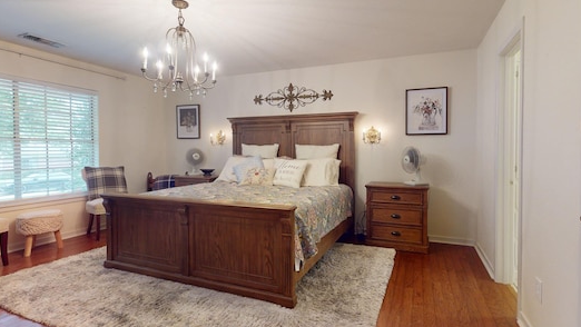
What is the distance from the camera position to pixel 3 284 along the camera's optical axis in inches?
107

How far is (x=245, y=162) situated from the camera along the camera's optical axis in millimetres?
4049

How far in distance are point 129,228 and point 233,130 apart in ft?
7.85

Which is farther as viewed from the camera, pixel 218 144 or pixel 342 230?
pixel 218 144

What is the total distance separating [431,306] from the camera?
7.50ft

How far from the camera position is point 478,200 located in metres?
3.53

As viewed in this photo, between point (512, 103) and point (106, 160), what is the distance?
17.0ft

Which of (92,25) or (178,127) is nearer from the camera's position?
(92,25)

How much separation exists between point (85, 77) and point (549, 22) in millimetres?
5142

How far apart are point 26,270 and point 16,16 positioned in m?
2.39

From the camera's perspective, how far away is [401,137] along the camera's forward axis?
400 cm

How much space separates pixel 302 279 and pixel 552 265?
5.92 ft

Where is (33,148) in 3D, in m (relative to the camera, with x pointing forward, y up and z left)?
(3.90, 0.19, 3.22)

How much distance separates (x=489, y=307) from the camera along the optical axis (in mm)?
2250

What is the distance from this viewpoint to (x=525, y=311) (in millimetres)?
1939

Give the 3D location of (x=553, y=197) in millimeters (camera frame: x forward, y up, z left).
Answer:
(1578, -180, -1408)

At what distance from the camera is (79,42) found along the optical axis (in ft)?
11.4

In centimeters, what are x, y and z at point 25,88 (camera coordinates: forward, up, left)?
(378, 92, 324)

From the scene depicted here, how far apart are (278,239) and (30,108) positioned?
371 cm

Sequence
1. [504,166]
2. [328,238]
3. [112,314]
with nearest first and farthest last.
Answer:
[112,314], [504,166], [328,238]

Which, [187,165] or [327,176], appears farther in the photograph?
[187,165]

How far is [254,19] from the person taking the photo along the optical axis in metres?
2.80

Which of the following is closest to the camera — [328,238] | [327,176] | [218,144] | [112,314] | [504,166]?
[112,314]
